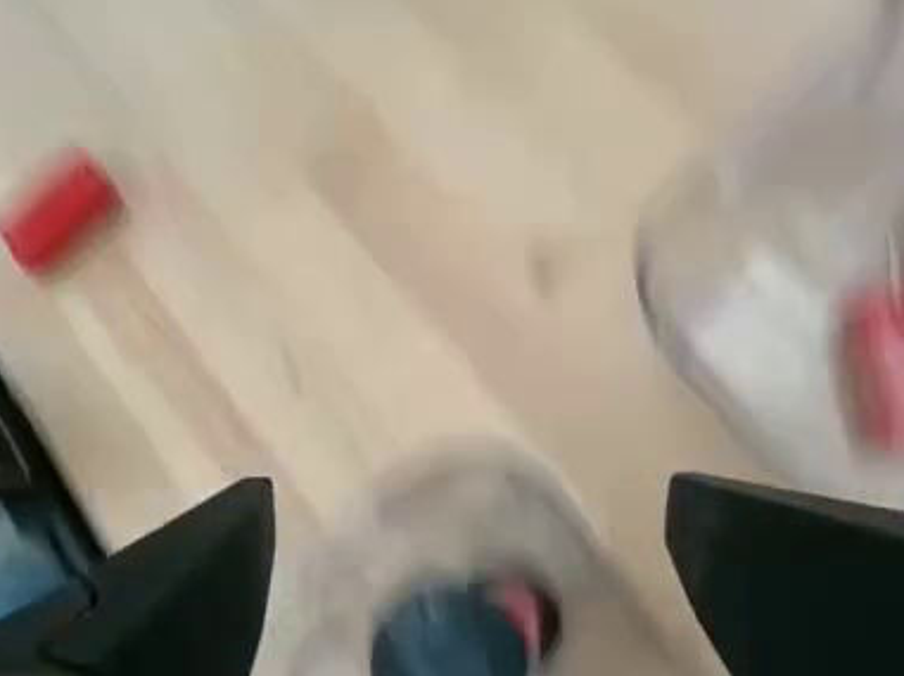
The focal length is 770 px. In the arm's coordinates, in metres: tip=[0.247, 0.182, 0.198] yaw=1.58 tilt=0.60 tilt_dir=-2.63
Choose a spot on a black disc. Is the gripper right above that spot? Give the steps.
Black disc: pixel (449, 653)
Where the gripper would land: (599, 508)
Offset right in the image ≈ -0.033 m
Offset up in the image ≈ -0.040 m
Image right, in the arm's axes = (cos(yaw), sin(yaw)) = (cos(1.58), sin(1.58)) = (-0.009, 1.000)
Image up, in the arm's axes = (-sin(yaw), cos(yaw)) = (-1.000, -0.009)
Move = offset right × image right + offset up × image up = -0.033 × (-0.009, 1.000) + (-0.040) × (-1.000, -0.009) = (0.040, -0.033) m
Target = tip + move = (0.247, 0.182) + (0.040, -0.033) = (0.287, 0.149) m
Distance to move = √(0.040² + (-0.033)²) = 0.052 m
Lined up (within 0.02 m)? 0.052 ≥ 0.02, so no
